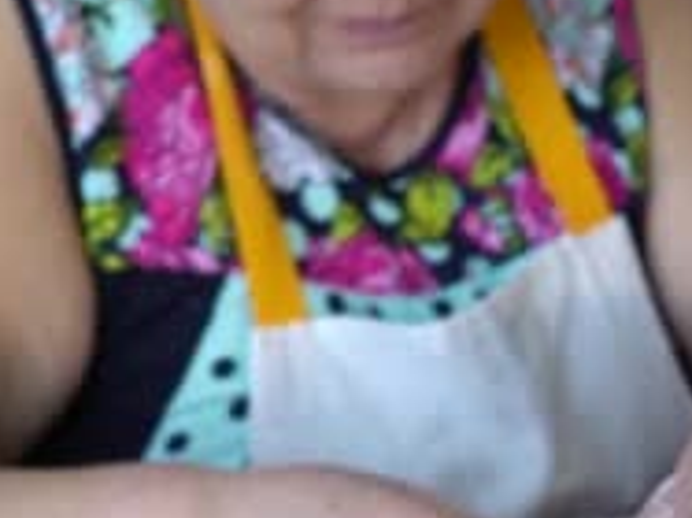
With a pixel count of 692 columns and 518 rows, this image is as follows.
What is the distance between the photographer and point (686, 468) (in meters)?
1.02

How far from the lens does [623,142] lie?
132cm

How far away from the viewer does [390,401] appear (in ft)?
3.98

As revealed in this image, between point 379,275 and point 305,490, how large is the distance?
36 cm

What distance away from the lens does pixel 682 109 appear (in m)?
1.32

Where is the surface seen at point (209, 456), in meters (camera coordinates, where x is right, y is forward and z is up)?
(-0.09, 1.25, -0.14)

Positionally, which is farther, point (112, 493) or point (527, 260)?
point (527, 260)

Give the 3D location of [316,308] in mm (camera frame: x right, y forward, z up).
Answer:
(-19, 1233, -34)

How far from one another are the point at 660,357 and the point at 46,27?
1.59 feet

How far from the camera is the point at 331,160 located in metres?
1.26

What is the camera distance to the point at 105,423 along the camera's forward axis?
1.26 meters

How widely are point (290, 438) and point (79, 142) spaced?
24cm

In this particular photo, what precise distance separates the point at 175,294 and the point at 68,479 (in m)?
0.24

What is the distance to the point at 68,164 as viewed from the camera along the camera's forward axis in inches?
47.1

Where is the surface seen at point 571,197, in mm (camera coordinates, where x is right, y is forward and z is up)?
(165, 1301, 45)

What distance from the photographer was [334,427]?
3.99ft

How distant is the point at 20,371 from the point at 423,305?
0.27 meters

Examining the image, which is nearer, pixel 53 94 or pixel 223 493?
pixel 223 493

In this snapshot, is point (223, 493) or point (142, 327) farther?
point (142, 327)

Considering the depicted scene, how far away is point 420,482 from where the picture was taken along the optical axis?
1.22m

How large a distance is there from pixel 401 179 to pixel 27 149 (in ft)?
0.85
